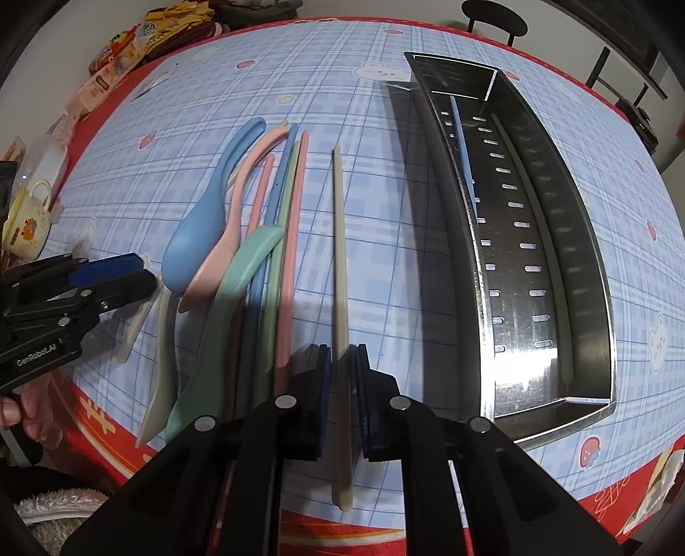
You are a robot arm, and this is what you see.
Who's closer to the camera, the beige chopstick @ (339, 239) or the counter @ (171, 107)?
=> The beige chopstick
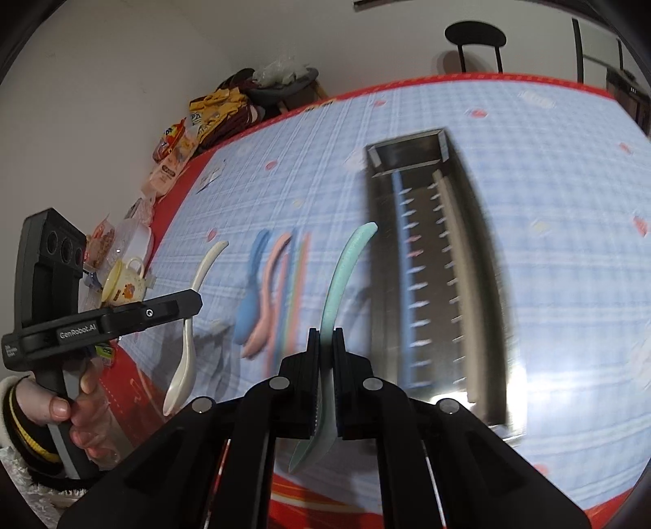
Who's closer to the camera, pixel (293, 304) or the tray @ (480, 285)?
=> The tray @ (480, 285)
